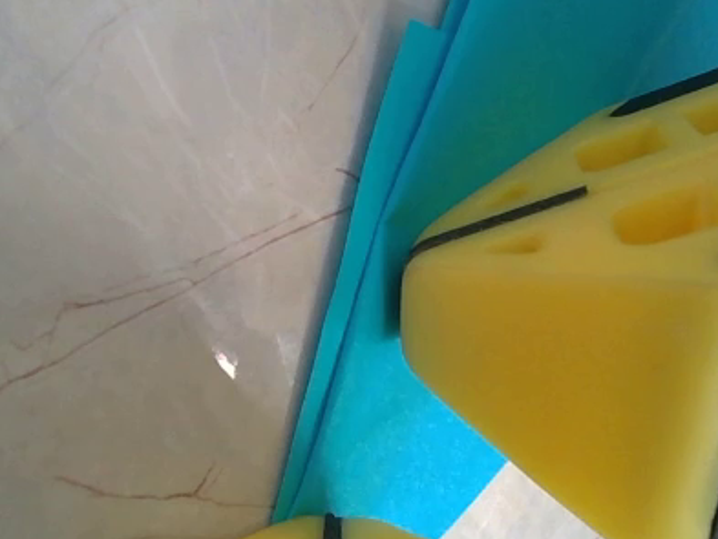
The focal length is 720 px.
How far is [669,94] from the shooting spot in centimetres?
9.7

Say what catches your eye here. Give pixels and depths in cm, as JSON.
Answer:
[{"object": "paper", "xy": [556, 48], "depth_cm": 9.4}]

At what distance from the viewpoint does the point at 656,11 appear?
0.107 m

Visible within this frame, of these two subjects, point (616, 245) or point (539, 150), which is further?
point (539, 150)

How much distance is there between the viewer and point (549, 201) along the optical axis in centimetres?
8.2

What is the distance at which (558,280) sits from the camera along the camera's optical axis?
0.221 feet

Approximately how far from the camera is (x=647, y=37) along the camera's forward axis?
0.353ft

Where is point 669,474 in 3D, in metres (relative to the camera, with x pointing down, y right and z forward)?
(0.018, 0.028, 0.065)

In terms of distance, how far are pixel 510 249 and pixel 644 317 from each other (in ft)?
0.063

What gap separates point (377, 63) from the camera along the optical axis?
0.255ft

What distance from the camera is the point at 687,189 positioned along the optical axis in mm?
73

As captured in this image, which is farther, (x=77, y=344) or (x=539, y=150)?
(x=539, y=150)

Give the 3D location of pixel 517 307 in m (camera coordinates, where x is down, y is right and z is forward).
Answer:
(0.004, 0.016, 0.072)

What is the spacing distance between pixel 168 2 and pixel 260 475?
0.172ft

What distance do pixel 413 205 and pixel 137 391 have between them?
0.038 meters

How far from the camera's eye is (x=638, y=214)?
0.247 ft

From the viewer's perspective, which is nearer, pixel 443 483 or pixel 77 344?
pixel 77 344

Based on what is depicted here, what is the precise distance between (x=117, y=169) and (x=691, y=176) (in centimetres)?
5.7
